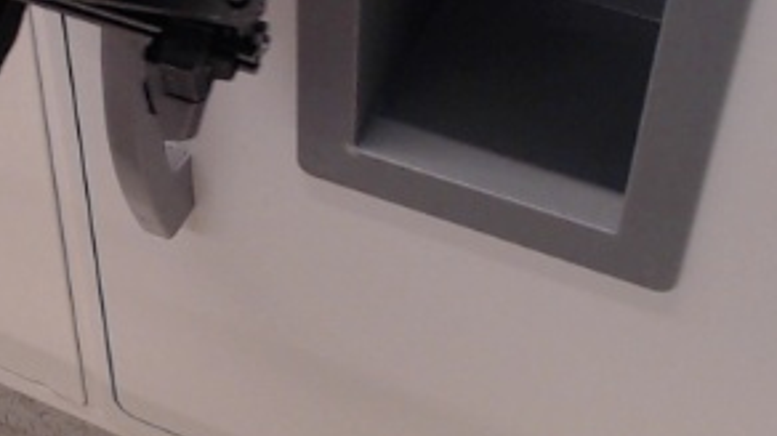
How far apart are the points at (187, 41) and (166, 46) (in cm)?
0.5
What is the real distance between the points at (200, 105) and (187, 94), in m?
0.007
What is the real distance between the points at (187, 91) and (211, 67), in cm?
0.8
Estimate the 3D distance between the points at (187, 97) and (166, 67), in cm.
1.4
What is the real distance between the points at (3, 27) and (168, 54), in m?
0.074
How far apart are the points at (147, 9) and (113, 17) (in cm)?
2.4
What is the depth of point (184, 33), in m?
0.383
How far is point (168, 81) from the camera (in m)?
0.390
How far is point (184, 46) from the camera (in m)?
0.382
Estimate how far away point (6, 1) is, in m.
0.435
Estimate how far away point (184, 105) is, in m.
0.400
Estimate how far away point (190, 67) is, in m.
0.381
